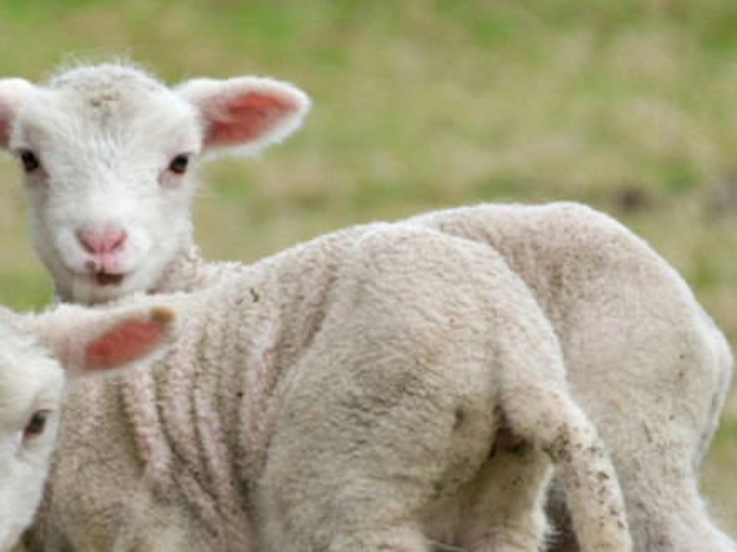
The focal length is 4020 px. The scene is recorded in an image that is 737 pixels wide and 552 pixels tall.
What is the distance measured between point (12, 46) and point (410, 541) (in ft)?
96.6

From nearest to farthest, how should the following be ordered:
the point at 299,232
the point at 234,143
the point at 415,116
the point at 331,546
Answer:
1. the point at 331,546
2. the point at 234,143
3. the point at 299,232
4. the point at 415,116

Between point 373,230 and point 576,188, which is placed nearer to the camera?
point 373,230

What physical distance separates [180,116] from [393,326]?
120 inches

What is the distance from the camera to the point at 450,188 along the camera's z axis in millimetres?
29280

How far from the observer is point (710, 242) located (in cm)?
2557

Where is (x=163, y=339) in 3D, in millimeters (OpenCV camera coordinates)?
(-449, 140, 8808)

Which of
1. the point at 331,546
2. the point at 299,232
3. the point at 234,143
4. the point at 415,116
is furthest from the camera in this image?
the point at 415,116

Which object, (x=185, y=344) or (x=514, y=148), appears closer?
(x=185, y=344)

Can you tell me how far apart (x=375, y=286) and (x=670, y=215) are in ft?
58.9

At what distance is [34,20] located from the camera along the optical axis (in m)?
39.8

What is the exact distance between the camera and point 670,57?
34986 millimetres

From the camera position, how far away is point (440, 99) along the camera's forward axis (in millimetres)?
34958

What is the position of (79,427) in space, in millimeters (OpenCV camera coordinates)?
(-693, 363, 9636)

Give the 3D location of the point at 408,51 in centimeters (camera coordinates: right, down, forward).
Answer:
(38, -211, 3785)

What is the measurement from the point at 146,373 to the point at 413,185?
65.7 feet

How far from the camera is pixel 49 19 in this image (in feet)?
131

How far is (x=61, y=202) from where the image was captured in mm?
11469

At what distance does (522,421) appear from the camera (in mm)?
8866

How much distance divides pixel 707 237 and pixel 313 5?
14.1 metres

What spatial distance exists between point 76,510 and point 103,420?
32 cm

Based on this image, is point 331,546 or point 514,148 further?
point 514,148

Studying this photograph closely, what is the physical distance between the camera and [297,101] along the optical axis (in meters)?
12.4
